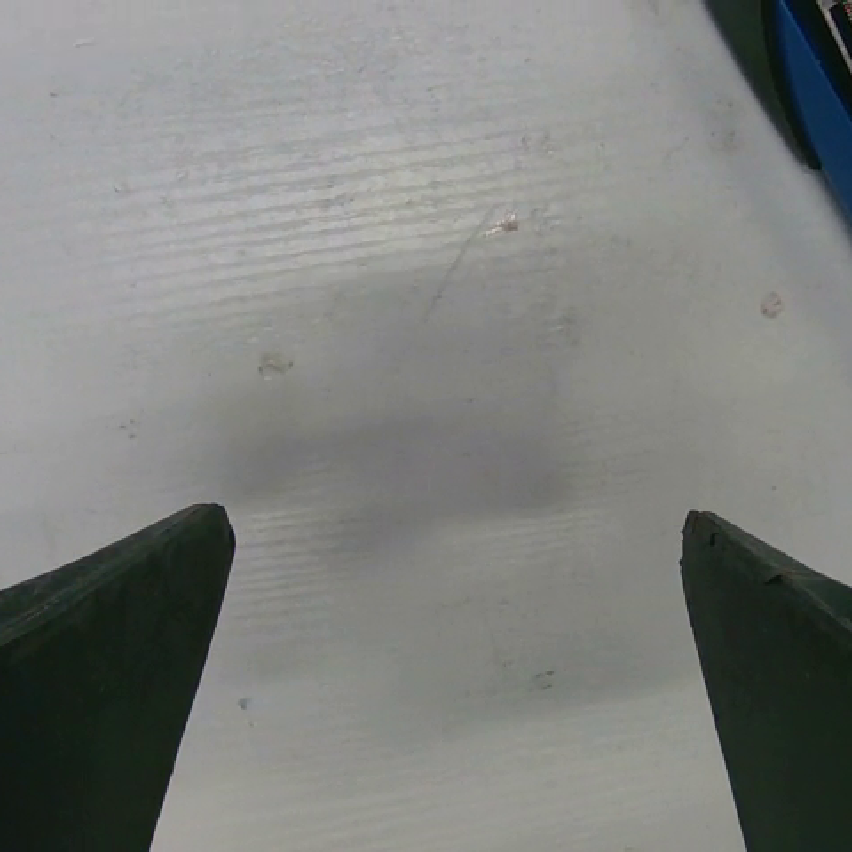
**Question:** left/right distance from the fingertips to the blue stapler
A: 3 inches to the right
B: 3 inches to the left
**Answer:** A: 3 inches to the right

**Question:** Distance from the jaw tips to the blue stapler along the approach axis?
A: 2 inches
B: 10 inches
C: 6 inches
D: 4 inches
**Answer:** D: 4 inches

